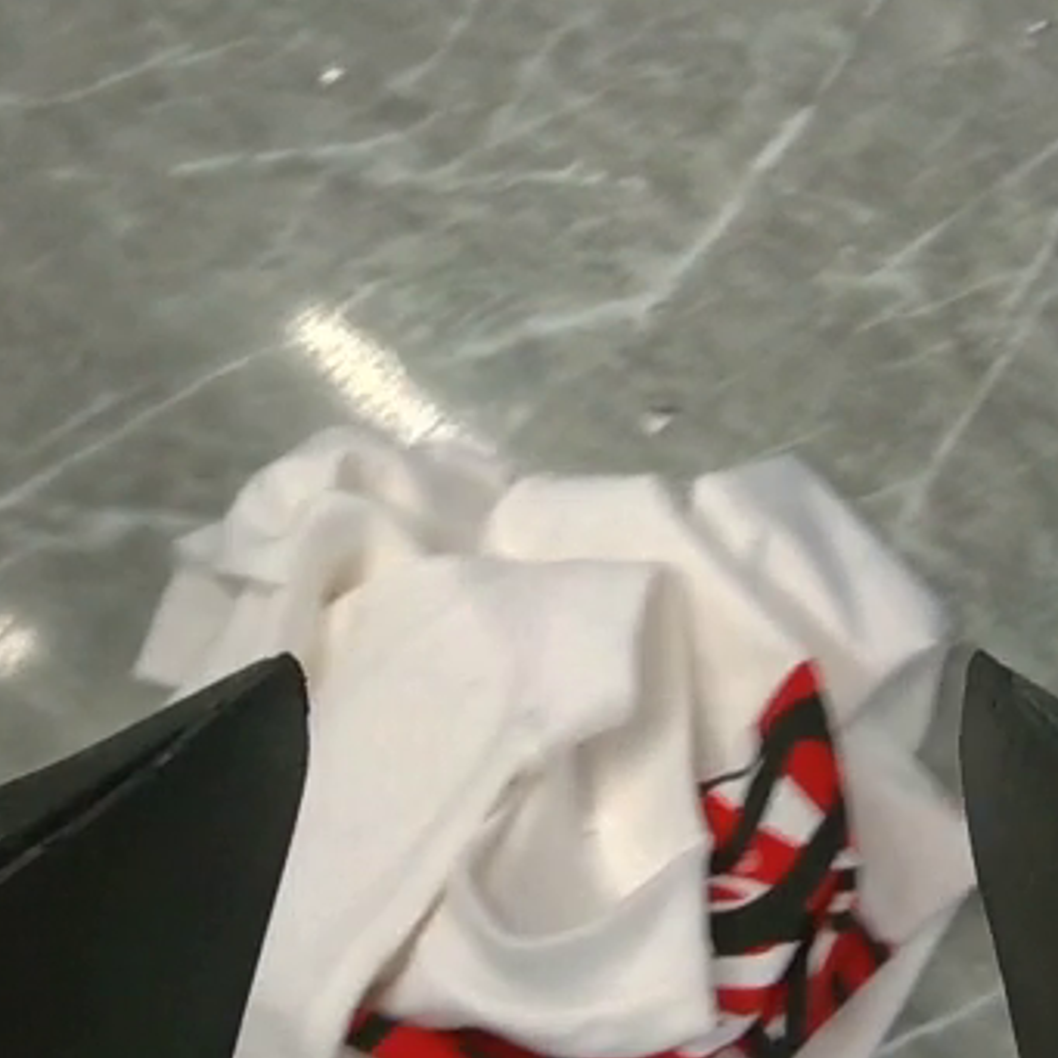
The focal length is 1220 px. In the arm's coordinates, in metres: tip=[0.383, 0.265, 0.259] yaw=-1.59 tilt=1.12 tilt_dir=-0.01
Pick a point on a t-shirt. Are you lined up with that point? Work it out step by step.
T-shirt: pixel (584, 829)
Spot straight below the gripper: (666, 770)
Gap right in the image ≈ -0.020 m
Gap up in the image ≈ -0.014 m
Image right, in the arm's axes = (cos(yaw), sin(yaw)) = (cos(-1.59), sin(-1.59)) = (-0.019, -1.000)
Image up, in the arm's axes = (-sin(yaw), cos(yaw)) = (1.000, -0.019)
Move = gap right · image right + gap up · image up = -0.020 · (-0.019, -1.000) + (-0.014) · (1.000, -0.019) = (-0.014, 0.020) m
New position = tip + move = (0.383, 0.265) + (-0.014, 0.020) = (0.369, 0.285) m
Length of the move = √((-0.014)² + 0.020²) = 0.024 m
Lined up (within 0.02 m)? 0.024 ≥ 0.02, so no
